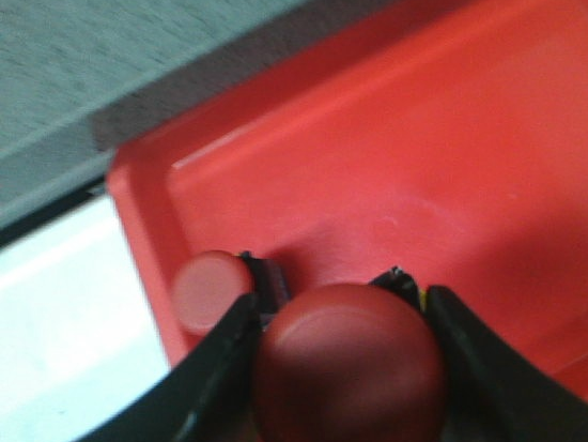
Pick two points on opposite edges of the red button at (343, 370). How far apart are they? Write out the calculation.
Physical size ≈ 3.2 cm
Opposite edges: (256, 370), (443, 370)
Apparent size = 443 - 256 = 187 px
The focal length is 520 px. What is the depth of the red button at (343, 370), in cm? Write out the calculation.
Distance from the camera = focal length × physical size / apparent size = 520 × 3.2 / 187 = 8.9 cm
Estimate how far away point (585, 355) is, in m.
0.27
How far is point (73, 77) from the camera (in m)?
0.26
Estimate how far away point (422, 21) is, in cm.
32.8
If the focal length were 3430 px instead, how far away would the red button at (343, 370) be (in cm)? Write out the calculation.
Distance from the camera = focal length × physical size / apparent size = 3430 × 3.2 / 187 = 58.7 cm
